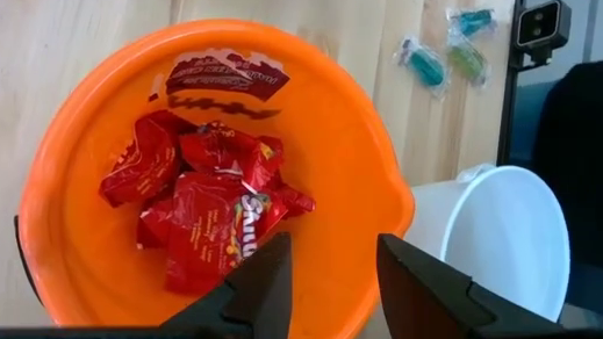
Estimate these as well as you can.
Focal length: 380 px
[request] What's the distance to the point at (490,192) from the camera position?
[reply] 0.320 meters
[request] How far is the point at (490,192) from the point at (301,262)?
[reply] 0.186 meters
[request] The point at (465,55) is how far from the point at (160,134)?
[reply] 0.342 meters
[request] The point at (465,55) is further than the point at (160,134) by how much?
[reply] 0.201 meters
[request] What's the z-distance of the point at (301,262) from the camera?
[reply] 0.238 meters
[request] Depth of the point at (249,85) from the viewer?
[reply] 0.207 meters
